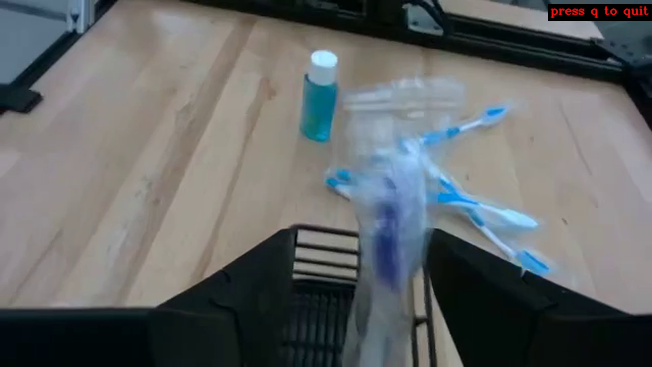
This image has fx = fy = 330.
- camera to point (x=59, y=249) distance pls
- 240 mm
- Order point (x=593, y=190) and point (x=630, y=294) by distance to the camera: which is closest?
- Point (x=630, y=294)
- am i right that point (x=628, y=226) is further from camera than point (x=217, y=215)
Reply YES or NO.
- YES
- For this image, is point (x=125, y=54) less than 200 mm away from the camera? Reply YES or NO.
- NO
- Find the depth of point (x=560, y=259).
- 292 mm
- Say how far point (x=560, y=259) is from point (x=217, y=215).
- 305 mm
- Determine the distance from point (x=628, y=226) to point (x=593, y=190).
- 45 mm
